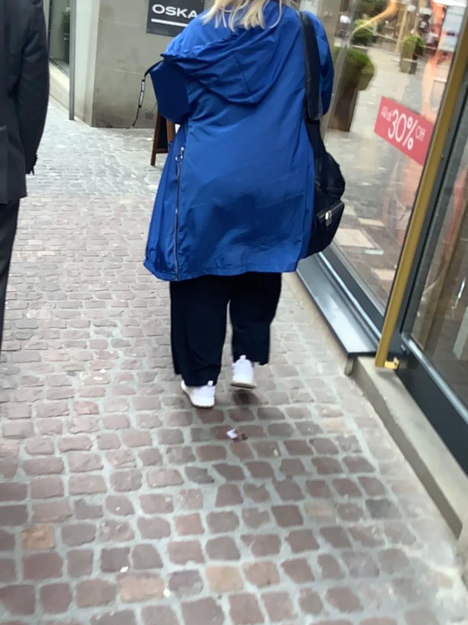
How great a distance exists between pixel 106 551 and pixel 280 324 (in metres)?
1.77

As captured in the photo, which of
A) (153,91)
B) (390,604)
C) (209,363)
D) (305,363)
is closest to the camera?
(390,604)

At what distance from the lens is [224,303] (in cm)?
263

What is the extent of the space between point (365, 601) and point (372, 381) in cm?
117

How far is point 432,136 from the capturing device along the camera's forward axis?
8.58 feet

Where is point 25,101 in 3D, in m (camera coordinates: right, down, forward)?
(-0.58, -0.59, 2.12)

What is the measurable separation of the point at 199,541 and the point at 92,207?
10.5ft

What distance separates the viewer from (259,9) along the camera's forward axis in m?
2.18

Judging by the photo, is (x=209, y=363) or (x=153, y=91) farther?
(x=209, y=363)

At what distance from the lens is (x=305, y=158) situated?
7.70 feet

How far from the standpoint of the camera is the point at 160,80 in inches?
92.2

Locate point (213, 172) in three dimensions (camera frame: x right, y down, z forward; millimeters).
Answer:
(-62, -425, 2275)

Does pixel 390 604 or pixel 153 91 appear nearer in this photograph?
pixel 390 604

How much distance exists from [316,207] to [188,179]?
0.43m

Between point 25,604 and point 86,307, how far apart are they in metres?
1.86

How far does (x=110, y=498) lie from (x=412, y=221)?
1.49m

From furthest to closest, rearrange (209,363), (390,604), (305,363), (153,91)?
(305,363) > (209,363) > (153,91) > (390,604)

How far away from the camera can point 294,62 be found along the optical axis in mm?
2228

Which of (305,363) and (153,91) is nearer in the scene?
(153,91)

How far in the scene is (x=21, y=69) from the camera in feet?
6.81

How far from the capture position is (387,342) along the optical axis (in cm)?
298

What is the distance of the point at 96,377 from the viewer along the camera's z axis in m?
2.88

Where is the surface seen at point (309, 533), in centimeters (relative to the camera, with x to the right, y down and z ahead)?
(21, 63, 213)
